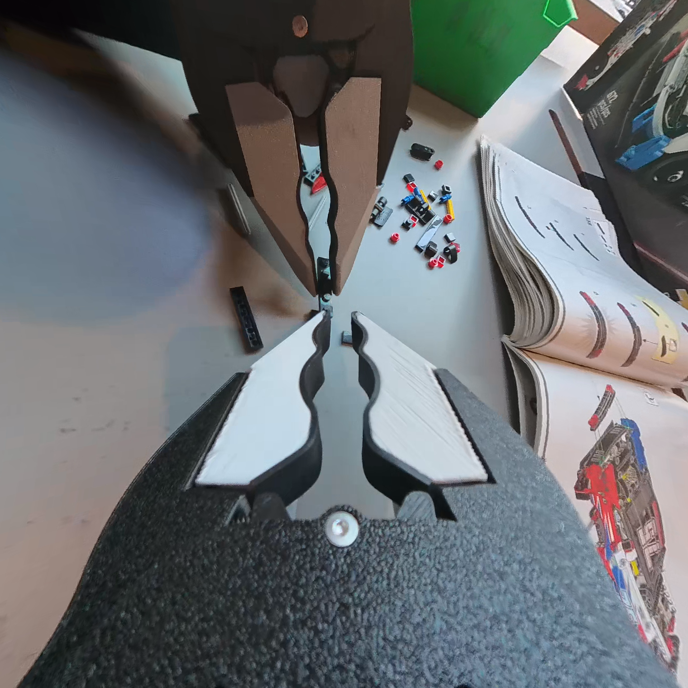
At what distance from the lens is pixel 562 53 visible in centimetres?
51.4

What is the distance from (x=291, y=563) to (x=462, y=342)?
0.211 meters

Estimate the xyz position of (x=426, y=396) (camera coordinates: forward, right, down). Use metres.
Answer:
(0.086, 0.025, 0.016)

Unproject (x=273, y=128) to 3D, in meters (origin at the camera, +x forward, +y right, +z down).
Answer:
(0.125, -0.031, -0.094)

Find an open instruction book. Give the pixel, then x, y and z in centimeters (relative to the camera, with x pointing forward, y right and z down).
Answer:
[577,279], at (23.1, 18.6, -5.2)

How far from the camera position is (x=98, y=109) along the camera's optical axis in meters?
0.185

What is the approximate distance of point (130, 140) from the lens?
0.185 m

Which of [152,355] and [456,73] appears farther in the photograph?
[456,73]

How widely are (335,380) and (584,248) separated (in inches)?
12.62

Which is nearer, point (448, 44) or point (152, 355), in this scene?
point (152, 355)

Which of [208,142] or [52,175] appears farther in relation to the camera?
[208,142]

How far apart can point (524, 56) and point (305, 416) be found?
0.418 meters

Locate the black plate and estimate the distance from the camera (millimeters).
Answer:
(323, 273), 176 millimeters

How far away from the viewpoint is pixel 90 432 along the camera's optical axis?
13.2 centimetres

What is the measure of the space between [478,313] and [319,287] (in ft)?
0.480

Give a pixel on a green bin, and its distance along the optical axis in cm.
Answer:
[476, 48], 28.8 cm

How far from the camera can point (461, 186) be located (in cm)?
29.5

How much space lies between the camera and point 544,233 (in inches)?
11.45

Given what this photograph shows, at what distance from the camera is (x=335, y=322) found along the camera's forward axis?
0.195 m

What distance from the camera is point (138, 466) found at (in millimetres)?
134
